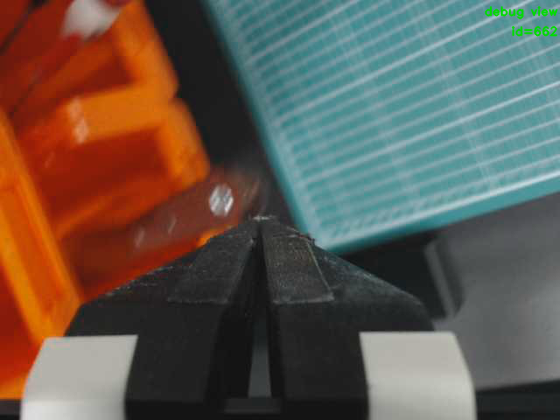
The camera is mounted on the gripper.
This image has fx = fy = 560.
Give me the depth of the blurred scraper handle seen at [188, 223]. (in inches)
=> 9.6
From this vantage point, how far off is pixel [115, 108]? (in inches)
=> 10.1
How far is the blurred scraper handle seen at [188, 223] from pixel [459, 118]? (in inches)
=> 7.7
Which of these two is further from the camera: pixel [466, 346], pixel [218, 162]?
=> pixel [218, 162]
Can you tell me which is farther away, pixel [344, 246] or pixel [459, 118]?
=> pixel [344, 246]
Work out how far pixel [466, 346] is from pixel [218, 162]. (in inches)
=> 9.0
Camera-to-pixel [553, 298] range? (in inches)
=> 13.3
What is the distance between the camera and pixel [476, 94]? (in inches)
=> 13.4
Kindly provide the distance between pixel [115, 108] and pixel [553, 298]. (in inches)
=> 10.8
